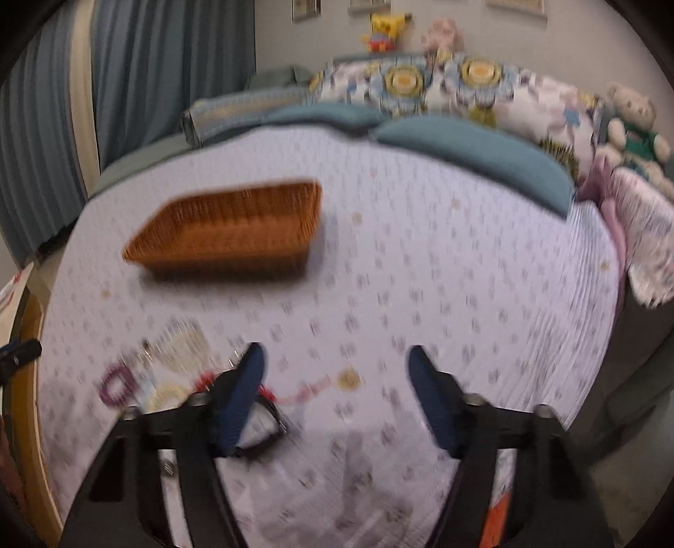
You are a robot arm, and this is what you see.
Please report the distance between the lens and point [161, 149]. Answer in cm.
125.8 cm.
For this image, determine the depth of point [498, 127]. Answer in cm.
58.6 cm.
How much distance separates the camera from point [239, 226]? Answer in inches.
16.0 in.
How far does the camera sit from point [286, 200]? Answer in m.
0.404 m.
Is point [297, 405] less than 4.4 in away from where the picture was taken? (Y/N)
N.
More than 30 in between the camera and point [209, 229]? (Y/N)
N.
